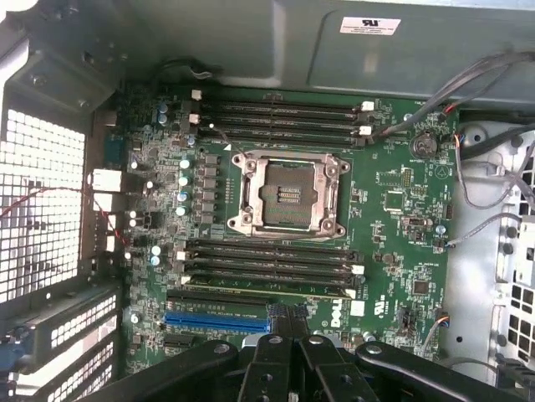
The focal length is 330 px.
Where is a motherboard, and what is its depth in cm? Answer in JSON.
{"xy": [270, 205], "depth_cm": 29.0}
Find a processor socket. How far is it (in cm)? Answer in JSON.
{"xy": [288, 196], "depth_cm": 29.0}
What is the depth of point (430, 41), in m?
0.19
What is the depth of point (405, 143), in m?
0.29
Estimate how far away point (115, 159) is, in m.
0.29
